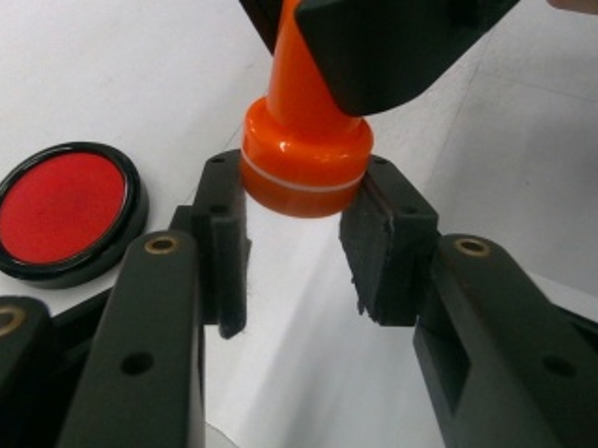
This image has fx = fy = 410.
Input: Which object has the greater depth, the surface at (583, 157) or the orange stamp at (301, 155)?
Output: The surface at (583, 157)
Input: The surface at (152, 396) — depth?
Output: 4.8 centimeters
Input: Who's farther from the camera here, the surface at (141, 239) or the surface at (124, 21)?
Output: The surface at (124, 21)
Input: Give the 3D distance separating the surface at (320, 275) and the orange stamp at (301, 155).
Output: 7.7 centimeters
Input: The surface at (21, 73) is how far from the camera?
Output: 22.2 centimeters
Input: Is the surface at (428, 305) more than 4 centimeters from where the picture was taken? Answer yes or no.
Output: Yes
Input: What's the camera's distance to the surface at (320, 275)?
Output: 15.8 centimeters
